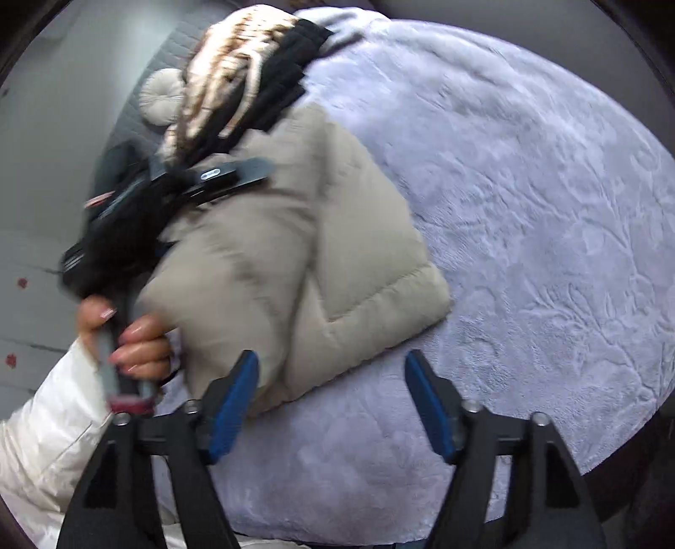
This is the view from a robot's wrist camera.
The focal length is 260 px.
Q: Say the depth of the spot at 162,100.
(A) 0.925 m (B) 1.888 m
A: A
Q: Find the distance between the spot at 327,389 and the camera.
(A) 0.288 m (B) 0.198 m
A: B
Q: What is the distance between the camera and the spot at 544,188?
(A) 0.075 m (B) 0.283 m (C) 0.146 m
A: C
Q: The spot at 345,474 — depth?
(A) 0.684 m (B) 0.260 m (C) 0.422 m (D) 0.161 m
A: D
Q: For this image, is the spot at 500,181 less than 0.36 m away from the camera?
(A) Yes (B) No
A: A
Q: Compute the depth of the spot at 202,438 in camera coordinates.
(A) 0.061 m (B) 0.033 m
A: A
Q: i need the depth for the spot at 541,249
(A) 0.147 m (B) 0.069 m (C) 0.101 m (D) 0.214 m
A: A
